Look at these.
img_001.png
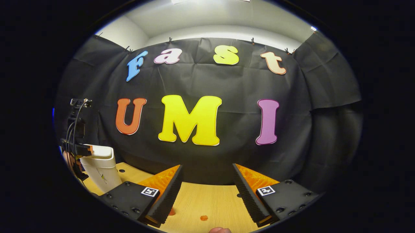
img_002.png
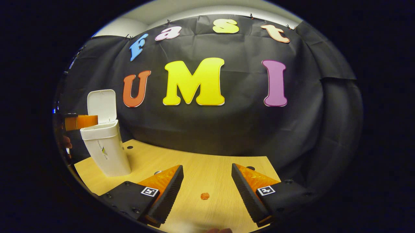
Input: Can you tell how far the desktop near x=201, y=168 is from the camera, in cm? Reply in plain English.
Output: Maybe 47.8 centimeters.
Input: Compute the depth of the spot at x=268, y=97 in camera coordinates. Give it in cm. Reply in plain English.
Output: I'd estimate 45.3 centimeters.
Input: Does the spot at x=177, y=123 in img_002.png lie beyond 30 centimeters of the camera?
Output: yes
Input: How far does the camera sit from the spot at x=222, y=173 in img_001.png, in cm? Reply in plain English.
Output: Depth: 53.1 centimeters.
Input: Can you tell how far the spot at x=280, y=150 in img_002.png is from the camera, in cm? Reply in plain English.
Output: 51.8 centimeters or so.
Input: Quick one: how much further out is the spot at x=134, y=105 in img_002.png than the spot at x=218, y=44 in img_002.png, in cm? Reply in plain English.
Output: The spot at x=134, y=105 in img_002.png sits 14.0 centimeters further back.
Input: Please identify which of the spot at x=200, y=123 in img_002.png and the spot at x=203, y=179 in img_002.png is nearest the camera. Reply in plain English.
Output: The spot at x=203, y=179 in img_002.png is closer to the camera.
